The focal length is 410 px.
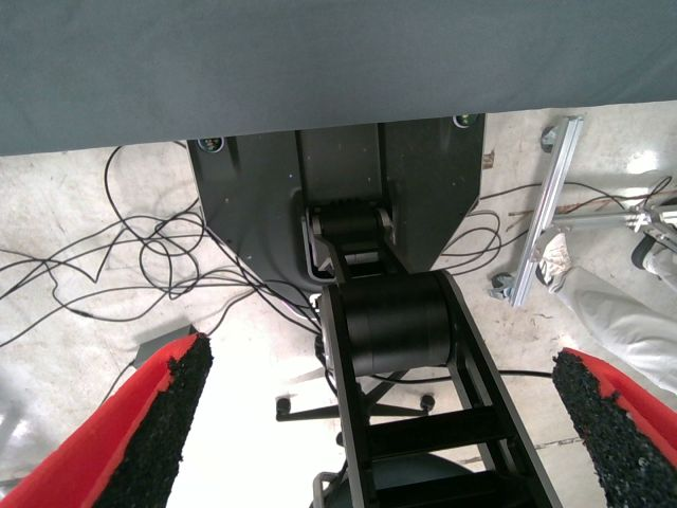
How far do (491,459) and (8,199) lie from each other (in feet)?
4.176

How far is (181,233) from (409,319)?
89.2cm

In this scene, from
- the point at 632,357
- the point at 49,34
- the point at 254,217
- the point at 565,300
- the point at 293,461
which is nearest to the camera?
the point at 49,34

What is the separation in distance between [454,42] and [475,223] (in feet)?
3.900

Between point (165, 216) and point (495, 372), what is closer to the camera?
point (495, 372)

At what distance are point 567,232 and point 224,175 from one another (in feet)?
3.430

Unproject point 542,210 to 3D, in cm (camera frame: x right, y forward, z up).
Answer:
(58.7, 122.5, 14.3)

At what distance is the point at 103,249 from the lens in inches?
46.19

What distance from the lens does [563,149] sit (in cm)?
113.5

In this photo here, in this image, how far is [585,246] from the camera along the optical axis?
1.444 meters

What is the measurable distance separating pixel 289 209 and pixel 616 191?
1109mm

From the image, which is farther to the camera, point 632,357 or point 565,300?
point 565,300

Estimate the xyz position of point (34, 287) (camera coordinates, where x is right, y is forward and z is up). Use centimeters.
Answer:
(-92.7, 121.1, -8.7)

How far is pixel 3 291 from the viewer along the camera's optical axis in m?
1.206

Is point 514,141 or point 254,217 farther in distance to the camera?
point 514,141

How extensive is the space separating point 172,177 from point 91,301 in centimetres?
50.8

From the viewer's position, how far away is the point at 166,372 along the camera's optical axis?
7.9 cm

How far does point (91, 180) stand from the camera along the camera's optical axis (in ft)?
3.503

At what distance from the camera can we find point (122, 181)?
107.9 cm

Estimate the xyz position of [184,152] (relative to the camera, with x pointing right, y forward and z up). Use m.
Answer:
(-0.417, 1.060, 0.272)

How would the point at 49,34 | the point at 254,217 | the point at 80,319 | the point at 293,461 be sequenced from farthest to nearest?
the point at 293,461, the point at 80,319, the point at 254,217, the point at 49,34

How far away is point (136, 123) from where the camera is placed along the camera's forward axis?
0.209 m

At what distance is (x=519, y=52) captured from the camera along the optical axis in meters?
0.215
